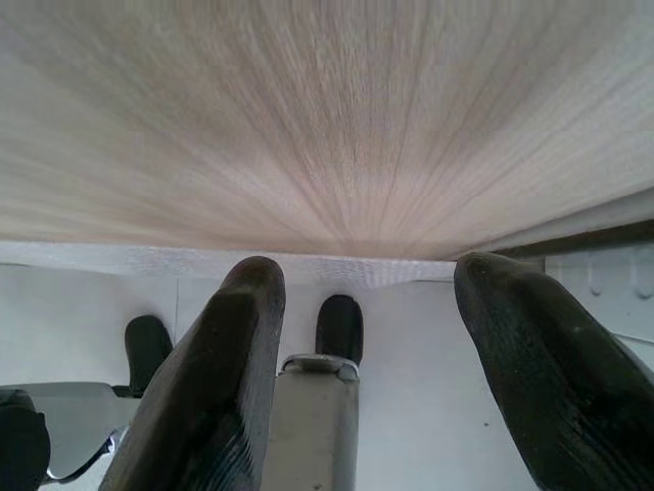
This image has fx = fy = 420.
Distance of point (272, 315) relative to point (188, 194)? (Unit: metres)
I'd say 0.067m.

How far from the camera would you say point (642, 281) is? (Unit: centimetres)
It's 34.4cm away.

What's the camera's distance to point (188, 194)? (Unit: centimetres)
13.5cm, roughly.

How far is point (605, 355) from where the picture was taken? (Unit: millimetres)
61mm or so.

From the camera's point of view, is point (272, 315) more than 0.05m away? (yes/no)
Yes

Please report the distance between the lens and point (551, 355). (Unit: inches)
Close to 2.5in.

